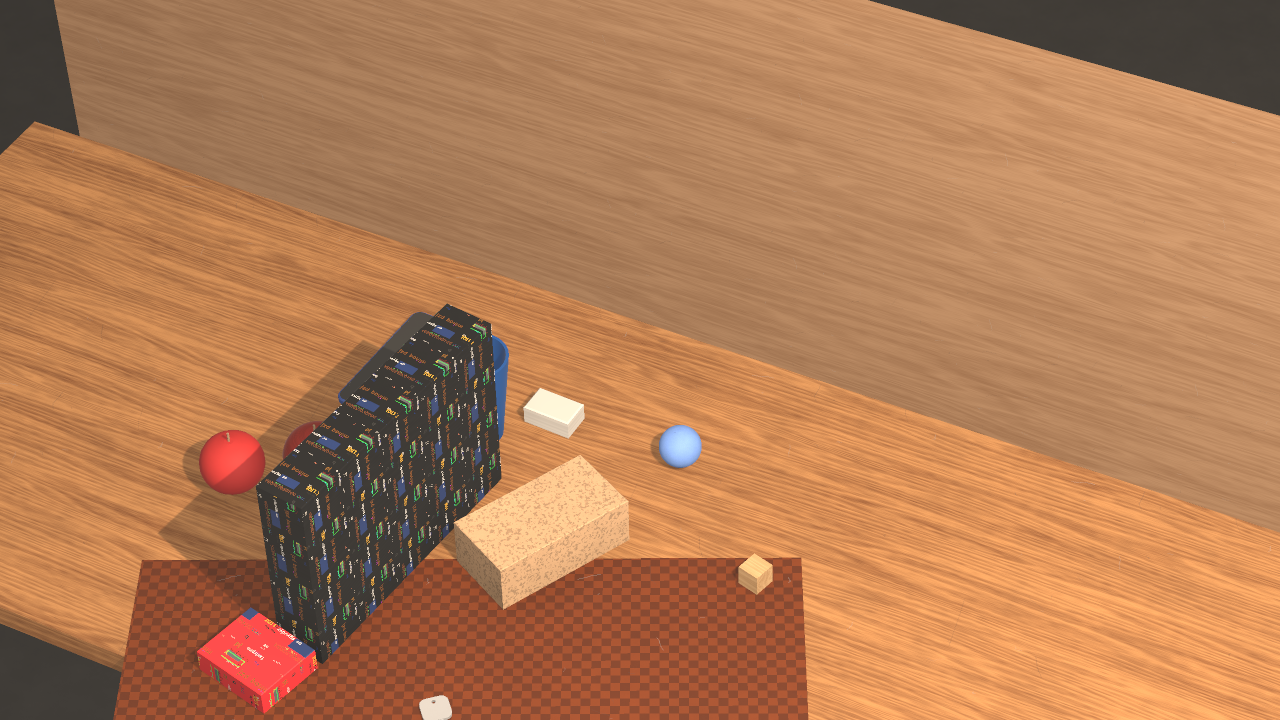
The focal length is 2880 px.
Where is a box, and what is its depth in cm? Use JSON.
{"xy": [382, 481], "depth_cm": 265.4}
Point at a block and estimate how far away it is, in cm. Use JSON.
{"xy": [755, 574], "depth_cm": 273.6}
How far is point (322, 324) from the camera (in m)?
3.031
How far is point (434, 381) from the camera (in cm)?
266.6
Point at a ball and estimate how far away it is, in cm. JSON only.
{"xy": [680, 446], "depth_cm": 284.2}
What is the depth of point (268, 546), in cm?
261.8
